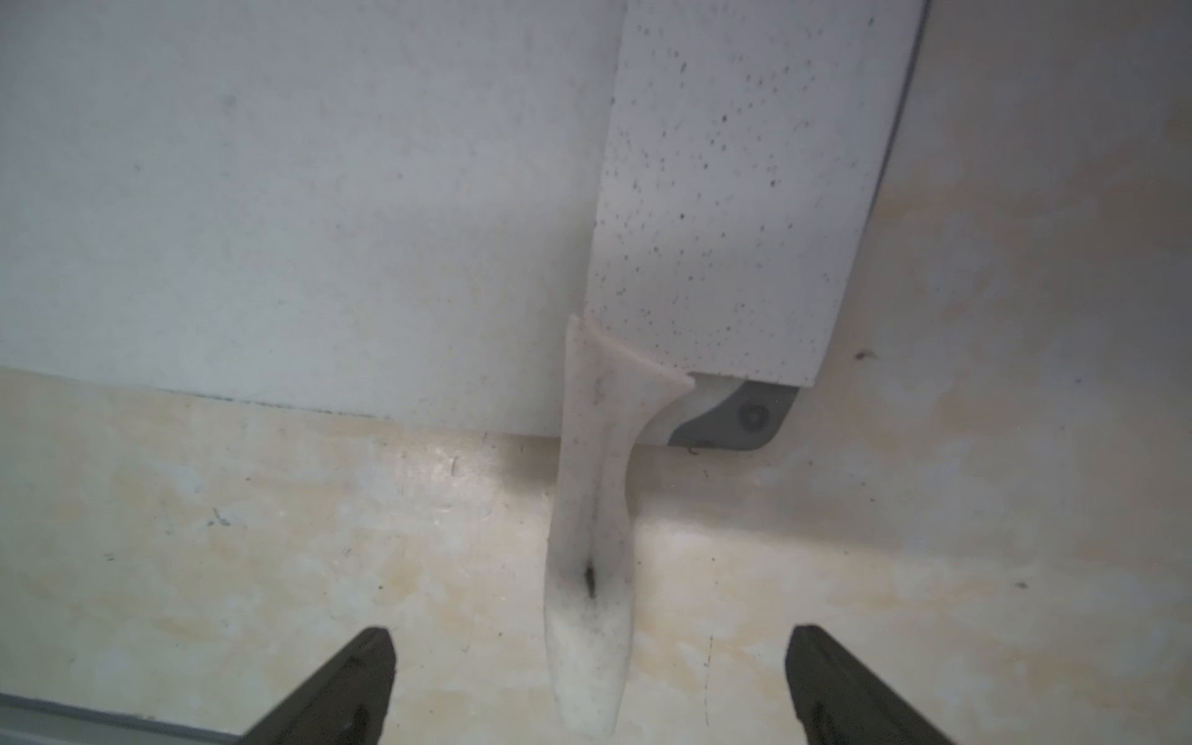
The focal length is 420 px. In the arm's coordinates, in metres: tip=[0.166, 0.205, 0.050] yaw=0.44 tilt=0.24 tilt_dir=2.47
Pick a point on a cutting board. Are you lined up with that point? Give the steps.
Cutting board: at (290, 194)
Spot straight below the gripper: (599, 577)
Error right in the picture ~ -0.082 m
Error up in the picture ~ 0.091 m
Picture right, in the arm's axes = (cos(yaw), sin(yaw)) = (cos(0.44), sin(0.44)) = (0.905, 0.426)
Picture up, in the arm's axes = (-sin(yaw), cos(yaw)) = (-0.426, 0.905)
Move = error right * picture right + error up * picture up = -0.082 * (0.905, 0.426) + 0.091 * (-0.426, 0.905) = (-0.113, 0.047) m
New position = tip + move = (0.166, 0.205) + (-0.113, 0.047) = (0.053, 0.252) m
Length of the move = sqrt((-0.113)**2 + 0.047**2) = 0.122 m
Lined up (within 0.02 m)? 0.122 >= 0.02, so no
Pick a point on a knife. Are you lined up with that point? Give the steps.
Knife: at (721, 194)
Spot straight below the gripper: (599, 577)
Error right in the picture ~ 0.027 m
Error up in the picture ~ 0.089 m
Picture right, in the arm's axes = (cos(yaw), sin(yaw)) = (cos(0.44), sin(0.44)) = (0.905, 0.426)
Picture up, in the arm's axes = (-sin(yaw), cos(yaw)) = (-0.426, 0.905)
Move = error right * picture right + error up * picture up = 0.027 * (0.905, 0.426) + 0.089 * (-0.426, 0.905) = (-0.013, 0.092) m
New position = tip + move = (0.166, 0.205) + (-0.013, 0.092) = (0.153, 0.297) m
Length of the move = sqrt((-0.013)**2 + 0.092**2) = 0.093 m
Lined up (within 0.02 m)? 0.093 >= 0.02, so no
